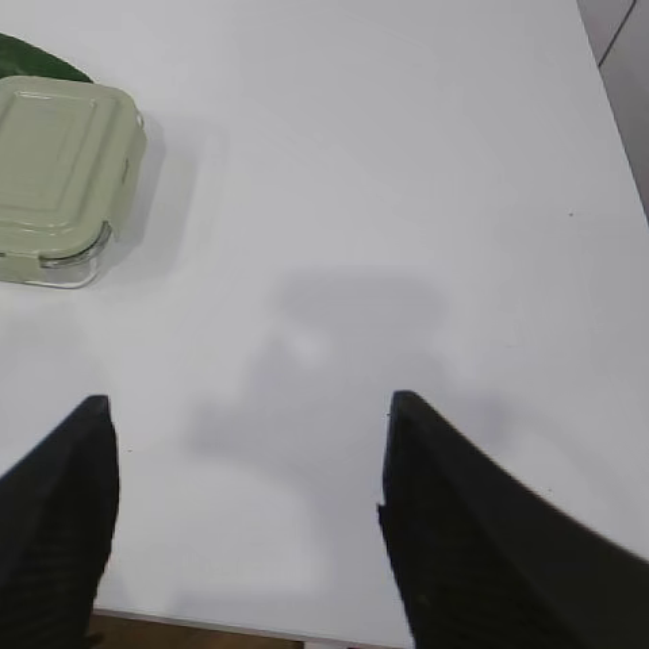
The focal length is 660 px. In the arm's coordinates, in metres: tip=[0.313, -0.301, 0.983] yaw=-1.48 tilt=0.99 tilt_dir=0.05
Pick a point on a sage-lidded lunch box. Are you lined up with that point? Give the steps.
Sage-lidded lunch box: at (30, 192)
Going straight down, the gripper lands at: (210, 611)
Error right in the picture: about -0.106 m
Error up in the picture: about 0.207 m
Picture right, in the arm's axes = (cos(yaw), sin(yaw)) = (cos(-1.48), sin(-1.48)) = (0.091, -0.996)
Picture up, in the arm's axes = (-sin(yaw), cos(yaw)) = (0.996, 0.091)
Move = error right * picture right + error up * picture up = -0.106 * (0.091, -0.996) + 0.207 * (0.996, 0.091) = (0.197, 0.124) m
New position = tip + move = (0.313, -0.301) + (0.197, 0.124) = (0.510, -0.177) m
Distance to move = sqrt(0.197^2 + 0.124^2) = 0.233 m
Lined up (within 0.02 m)? 0.233 >= 0.02, so no
